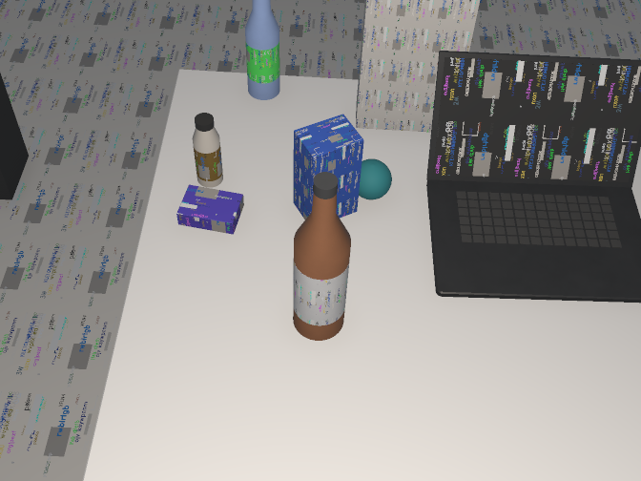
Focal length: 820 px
Along the camera's viewing axis, the laptop near x=539, y=177 is 1.4 m out.
The ball near x=374, y=179 sits 1.3 m from the camera.
distance from the bottle near x=207, y=151 to pixel x=315, y=227 is roughly 0.4 m
The camera's distance to the bottle near x=207, y=151 comes out to 1.3 m.
